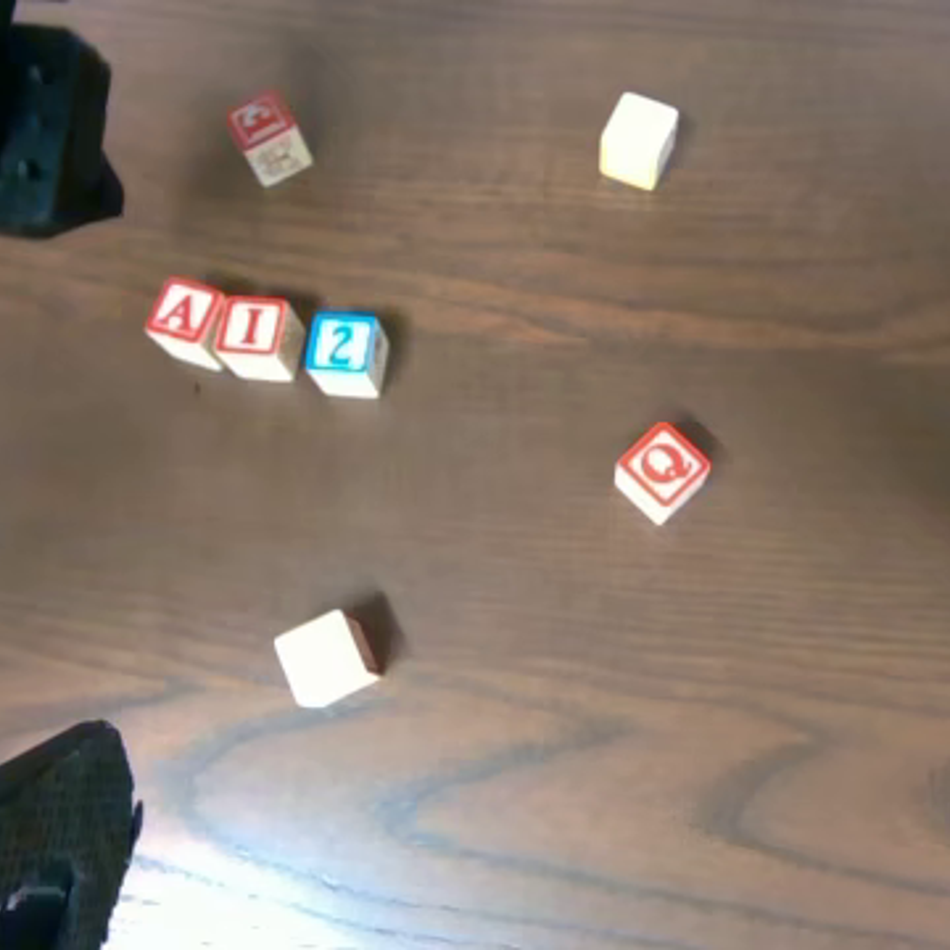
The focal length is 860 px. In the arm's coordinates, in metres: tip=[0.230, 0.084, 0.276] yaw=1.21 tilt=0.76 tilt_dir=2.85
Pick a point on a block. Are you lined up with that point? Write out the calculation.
Block: pixel (663, 465)
Going straight down, the gripper lands at: (582, 768)
Gap right in the picture ≈ 0.037 m
Gap up in the picture ≈ 0.125 m
Picture right, in the arm's axes = (cos(yaw), sin(yaw)) = (cos(1.21), sin(1.21)) = (0.353, 0.936)
Picture up, in the arm's axes = (-sin(yaw), cos(yaw)) = (-0.936, 0.353)
Move = gap right * picture right + gap up * picture up = 0.037 * (0.353, 0.936) + 0.125 * (-0.936, 0.353) = (-0.104, 0.079) m
Target = tip + move = (0.230, 0.084) + (-0.104, 0.079) = (0.126, 0.163) m
Distance to move = sqrt((-0.104)^2 + 0.079^2) = 0.131 m
Lined up (within 0.02 m)? 0.131 >= 0.02, so no
